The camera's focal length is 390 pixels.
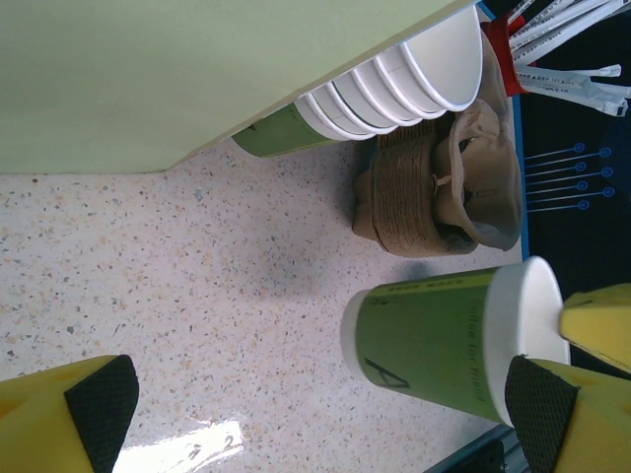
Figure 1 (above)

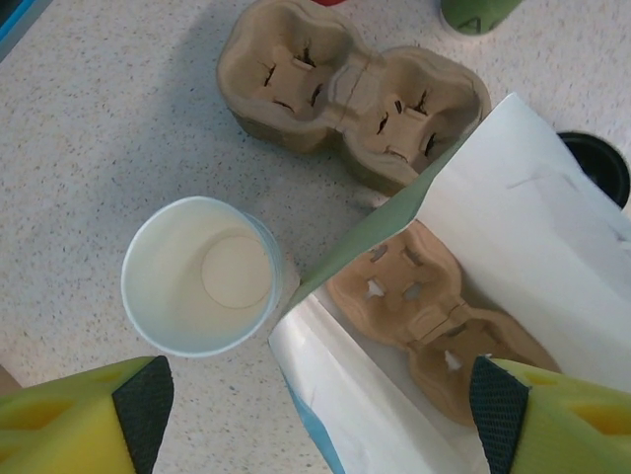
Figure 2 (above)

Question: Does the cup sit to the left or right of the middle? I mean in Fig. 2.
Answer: left

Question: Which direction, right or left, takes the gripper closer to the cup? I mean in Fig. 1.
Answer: right

